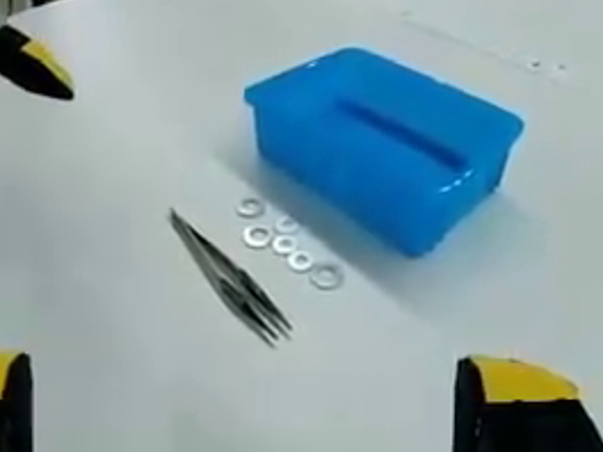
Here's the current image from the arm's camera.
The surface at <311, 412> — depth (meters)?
About 0.218 meters
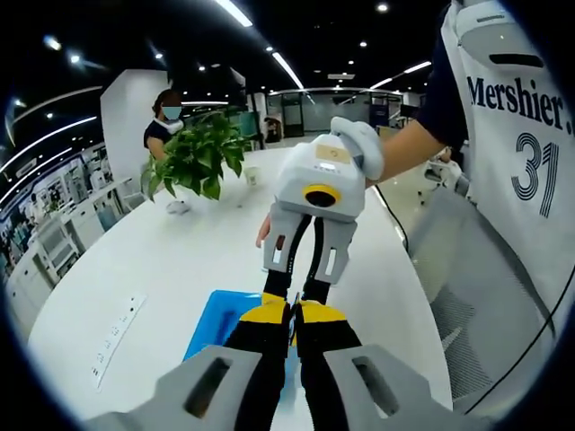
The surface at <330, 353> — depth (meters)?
About 0.054 meters
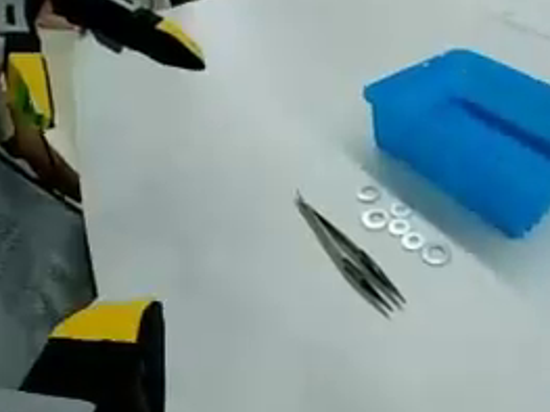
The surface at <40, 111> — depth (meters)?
About 0.229 meters
